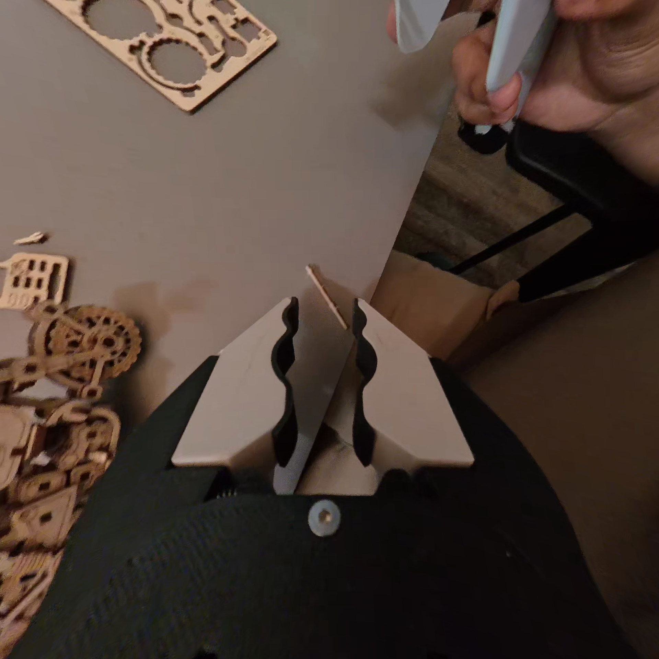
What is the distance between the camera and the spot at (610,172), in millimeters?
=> The spot at (610,172) lies at roughly 216 mm from the camera.
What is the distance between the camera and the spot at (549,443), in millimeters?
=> The spot at (549,443) lies at roughly 156 mm from the camera.
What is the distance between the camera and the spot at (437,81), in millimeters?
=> The spot at (437,81) lies at roughly 225 mm from the camera.
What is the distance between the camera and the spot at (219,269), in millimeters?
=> The spot at (219,269) lies at roughly 160 mm from the camera.
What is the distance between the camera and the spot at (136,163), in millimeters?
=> The spot at (136,163) lies at roughly 158 mm from the camera.
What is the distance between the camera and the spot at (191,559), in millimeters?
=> The spot at (191,559) lies at roughly 45 mm from the camera.
